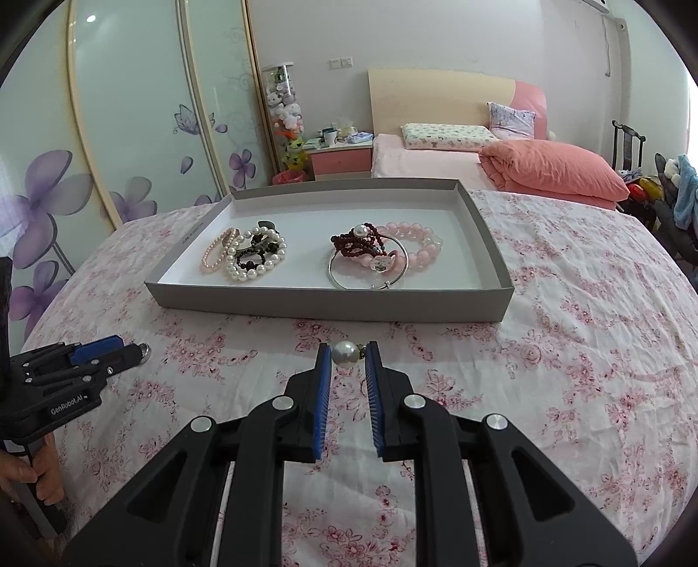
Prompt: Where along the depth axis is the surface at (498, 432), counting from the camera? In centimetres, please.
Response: about 5.7 centimeters

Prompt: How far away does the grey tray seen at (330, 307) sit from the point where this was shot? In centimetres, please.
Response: about 18.8 centimeters

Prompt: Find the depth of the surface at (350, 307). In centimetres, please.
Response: about 18.5 centimeters

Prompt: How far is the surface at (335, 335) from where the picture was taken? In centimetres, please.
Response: about 19.2 centimeters

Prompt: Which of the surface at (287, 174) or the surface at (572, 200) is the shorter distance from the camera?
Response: the surface at (572, 200)

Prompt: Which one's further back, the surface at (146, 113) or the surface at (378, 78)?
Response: the surface at (378, 78)

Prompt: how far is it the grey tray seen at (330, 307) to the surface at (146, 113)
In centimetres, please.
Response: about 134.5 centimeters

